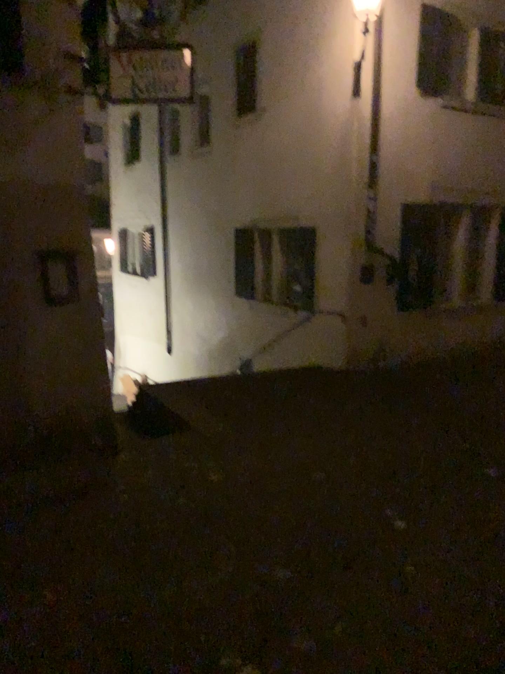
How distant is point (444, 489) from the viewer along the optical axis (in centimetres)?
459

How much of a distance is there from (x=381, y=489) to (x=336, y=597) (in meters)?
1.66

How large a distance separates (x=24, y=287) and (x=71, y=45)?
194cm

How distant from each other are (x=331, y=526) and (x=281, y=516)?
0.36 meters

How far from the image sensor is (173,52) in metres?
4.45

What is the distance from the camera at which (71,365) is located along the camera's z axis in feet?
15.2

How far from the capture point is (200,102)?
4.64 metres

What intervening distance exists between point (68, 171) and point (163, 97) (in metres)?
0.99

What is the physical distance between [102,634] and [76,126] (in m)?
3.71

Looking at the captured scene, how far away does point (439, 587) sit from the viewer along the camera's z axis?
3.11 m

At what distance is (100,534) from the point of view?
344cm

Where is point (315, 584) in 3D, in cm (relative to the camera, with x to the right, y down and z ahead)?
(36, 141, 310)

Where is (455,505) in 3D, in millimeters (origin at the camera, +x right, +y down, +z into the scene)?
(1561, 1347, 4277)

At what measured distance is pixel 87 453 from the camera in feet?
16.2

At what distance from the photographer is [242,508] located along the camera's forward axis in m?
4.03

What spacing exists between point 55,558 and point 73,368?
1853 millimetres

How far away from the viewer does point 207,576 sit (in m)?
3.09

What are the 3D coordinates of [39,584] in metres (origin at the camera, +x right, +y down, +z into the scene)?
(-1.07, 1.28, 2.81)
